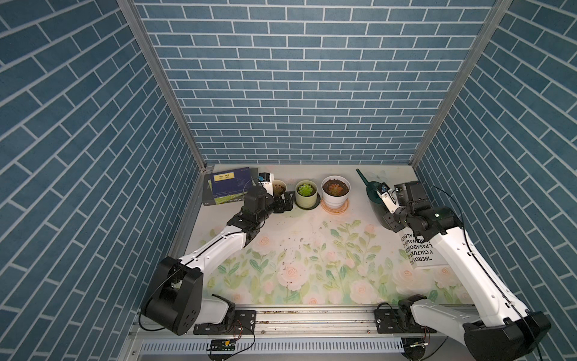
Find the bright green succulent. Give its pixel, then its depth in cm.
(305, 189), 100.7 cm
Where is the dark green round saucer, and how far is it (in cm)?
(318, 202), 106.1 cm
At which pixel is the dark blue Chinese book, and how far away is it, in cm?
(225, 183), 105.0 cm
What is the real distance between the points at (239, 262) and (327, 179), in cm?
51.7
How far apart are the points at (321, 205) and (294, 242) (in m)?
0.219
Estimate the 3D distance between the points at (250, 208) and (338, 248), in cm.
46.1
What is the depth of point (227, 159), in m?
1.245
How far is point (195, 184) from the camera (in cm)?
120.6
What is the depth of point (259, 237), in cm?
94.6
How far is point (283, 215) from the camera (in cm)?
102.7
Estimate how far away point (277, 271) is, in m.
0.868
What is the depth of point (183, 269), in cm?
45.7
